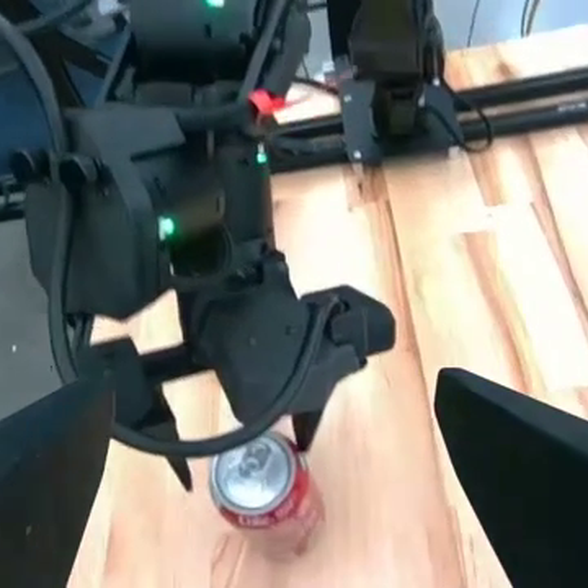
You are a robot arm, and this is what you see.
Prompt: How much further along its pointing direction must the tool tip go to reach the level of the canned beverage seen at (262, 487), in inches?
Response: Something like 6.5 inches.

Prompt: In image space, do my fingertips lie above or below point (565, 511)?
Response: The fingertips appear above point (565, 511) in the frame.

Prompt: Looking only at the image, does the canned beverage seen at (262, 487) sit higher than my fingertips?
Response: No.

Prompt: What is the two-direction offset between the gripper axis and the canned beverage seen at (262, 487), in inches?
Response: It's 0.3 inches to the right and 6.5 inches down in the gripper's frame.

